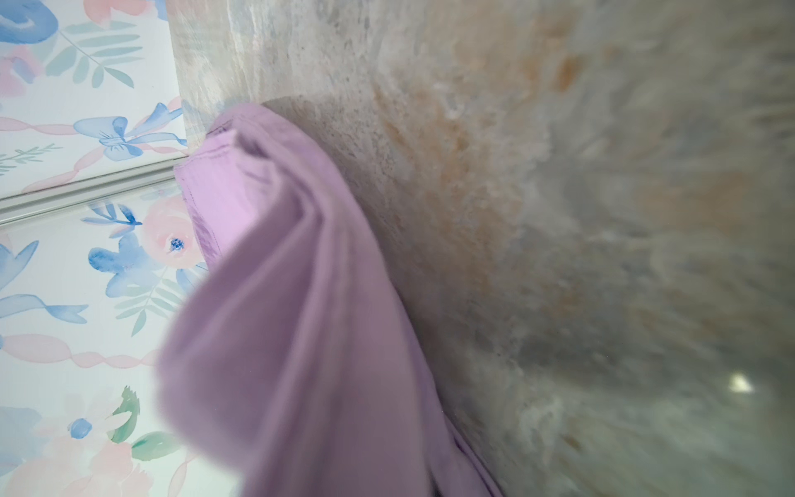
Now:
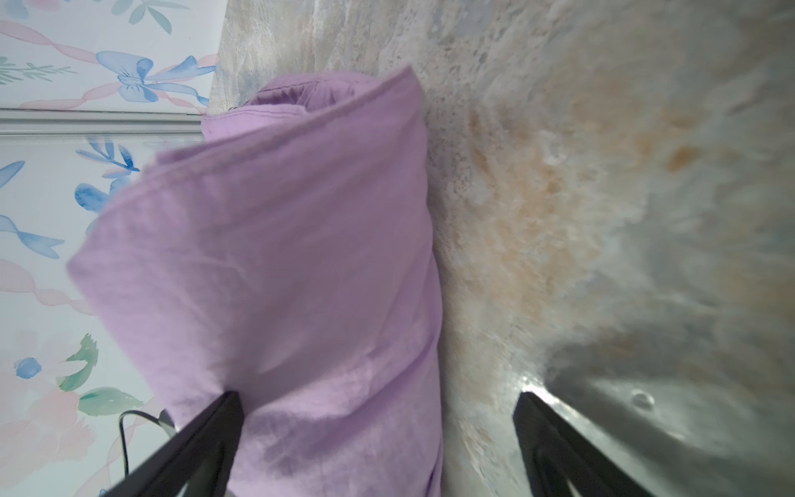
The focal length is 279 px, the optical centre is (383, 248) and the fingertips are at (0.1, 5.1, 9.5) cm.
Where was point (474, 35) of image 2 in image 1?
[353, 2]
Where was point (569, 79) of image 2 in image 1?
[443, 19]
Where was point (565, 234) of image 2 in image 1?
[486, 191]
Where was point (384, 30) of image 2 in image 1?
[284, 24]
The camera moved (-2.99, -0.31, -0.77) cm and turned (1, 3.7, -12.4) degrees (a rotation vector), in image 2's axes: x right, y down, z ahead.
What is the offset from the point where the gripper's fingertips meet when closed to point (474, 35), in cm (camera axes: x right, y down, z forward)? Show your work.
Match in image 1: (353, 2)
Lens distortion: small
Without the rotation = (353, 2) rotated by (-1, -3.7, 12.4) degrees = (388, 7)
Parallax in x = 388 - 474 = -86 px
Pixels from centre = 388 - 383 = 5 px
Depth = (focal length * move right - pixels from centre * move ahead) / parallax = (279 * (-2.99) - 5 * (-0.77)) / (-86) = (-834.21 - (-3.85)) / (-86) = -830.36 / (-86) = 9.7 cm
Right of the camera: about 3.2 cm
Down from the camera: about -6.9 cm
From the fingertips = (right, down, depth) - fingertips = (3.2, -6.9, 9.7) - (0.1, 5.1, 9.5) = (3.1, -12.0, 0.2) cm
Between the fingers? no
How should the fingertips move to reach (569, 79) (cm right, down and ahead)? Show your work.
Match in image 1: (443, 19)
Lens distortion: small
Without the rotation = (443, 19) rotated by (-1, -3.7, 12.4) degrees = (469, 46)
Parallax in x = 469 - 569 = -100 px
Pixels from centre = 469 - 383 = 86 px
Depth = (focal length * move right - pixels from centre * move ahead) / parallax = (279 * (-2.99) - 86 * (-0.77)) / (-100) = (-834.21 - (-66.22)) / (-100) = -767.99 / (-100) = 7.7 cm
Right of the camera: about 5.1 cm
Down from the camera: about -4.4 cm
From the fingertips = (right, down, depth) - fingertips = (5.1, -4.4, 7.7) - (0.1, 5.1, 9.5) = (5.0, -9.5, -1.8) cm
Between the fingers? no
